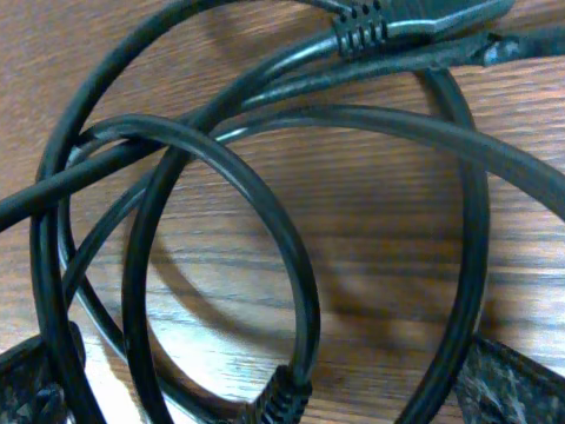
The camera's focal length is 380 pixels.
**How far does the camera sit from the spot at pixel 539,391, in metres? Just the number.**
0.07

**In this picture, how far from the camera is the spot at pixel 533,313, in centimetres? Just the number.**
9

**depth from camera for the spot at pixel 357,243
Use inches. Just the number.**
4

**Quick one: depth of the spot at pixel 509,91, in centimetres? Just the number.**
9

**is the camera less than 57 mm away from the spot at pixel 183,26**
no

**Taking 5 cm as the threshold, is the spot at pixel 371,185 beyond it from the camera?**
yes

